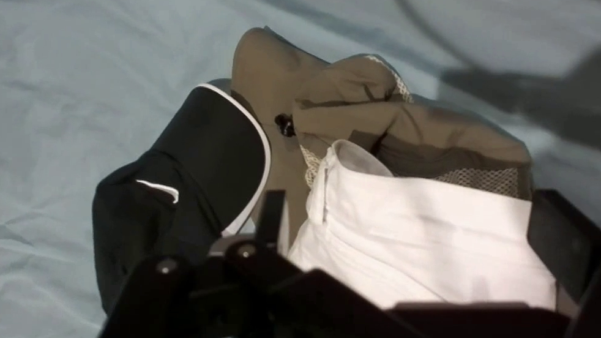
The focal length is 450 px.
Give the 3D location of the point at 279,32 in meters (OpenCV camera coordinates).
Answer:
(-0.018, -0.120, 0.397)

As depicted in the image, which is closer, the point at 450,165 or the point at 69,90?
the point at 450,165

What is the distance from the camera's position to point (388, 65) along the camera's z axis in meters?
0.342

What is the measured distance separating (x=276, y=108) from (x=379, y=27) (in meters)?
0.108

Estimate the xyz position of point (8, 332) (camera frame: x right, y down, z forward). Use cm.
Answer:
(-39.3, 22.1, 63.5)

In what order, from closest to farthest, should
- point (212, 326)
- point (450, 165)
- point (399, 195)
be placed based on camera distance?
1. point (212, 326)
2. point (399, 195)
3. point (450, 165)

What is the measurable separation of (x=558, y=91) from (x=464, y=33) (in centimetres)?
7.6

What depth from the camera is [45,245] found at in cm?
58.5

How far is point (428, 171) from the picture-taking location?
0.329 metres

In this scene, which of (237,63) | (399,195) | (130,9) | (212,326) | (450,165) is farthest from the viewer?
(130,9)

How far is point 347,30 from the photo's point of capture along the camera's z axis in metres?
0.365

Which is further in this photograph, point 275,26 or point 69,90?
point 69,90

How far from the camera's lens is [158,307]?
96mm

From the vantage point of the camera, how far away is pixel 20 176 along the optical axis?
0.596 metres

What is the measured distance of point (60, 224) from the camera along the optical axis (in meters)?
0.569

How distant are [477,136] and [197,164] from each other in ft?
0.756

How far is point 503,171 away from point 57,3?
522 millimetres

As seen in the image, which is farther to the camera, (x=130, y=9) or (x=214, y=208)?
(x=130, y=9)

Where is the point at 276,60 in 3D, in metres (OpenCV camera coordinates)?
(-0.019, -0.091, 0.376)

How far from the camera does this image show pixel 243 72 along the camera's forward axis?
0.394m

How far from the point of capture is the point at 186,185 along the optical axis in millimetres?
396

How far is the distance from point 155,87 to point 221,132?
129 millimetres

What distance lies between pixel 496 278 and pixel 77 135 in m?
0.479
